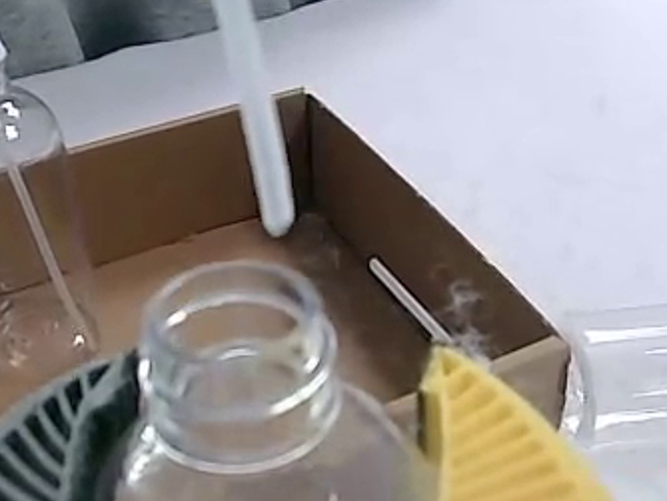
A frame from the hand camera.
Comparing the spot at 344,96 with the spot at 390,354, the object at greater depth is the spot at 344,96.
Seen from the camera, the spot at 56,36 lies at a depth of 488 mm.
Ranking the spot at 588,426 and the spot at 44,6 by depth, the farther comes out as the spot at 44,6.
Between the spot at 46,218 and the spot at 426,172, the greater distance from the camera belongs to the spot at 426,172.
